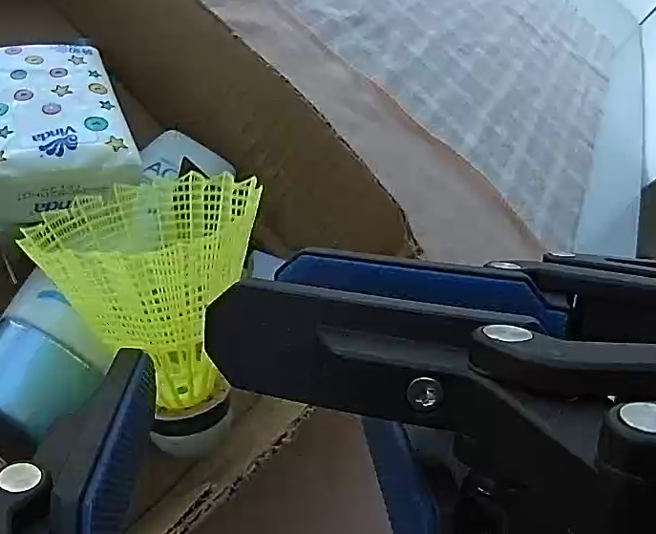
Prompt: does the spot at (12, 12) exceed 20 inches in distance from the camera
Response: no

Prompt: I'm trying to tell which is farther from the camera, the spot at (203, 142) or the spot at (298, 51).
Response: the spot at (298, 51)

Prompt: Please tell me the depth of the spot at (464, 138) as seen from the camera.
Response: approx. 16.6 inches

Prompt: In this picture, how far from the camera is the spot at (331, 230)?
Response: approx. 9.6 inches

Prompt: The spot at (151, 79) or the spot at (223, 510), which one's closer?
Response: the spot at (223, 510)

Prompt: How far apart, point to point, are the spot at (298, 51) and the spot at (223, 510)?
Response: approx. 11.1 inches

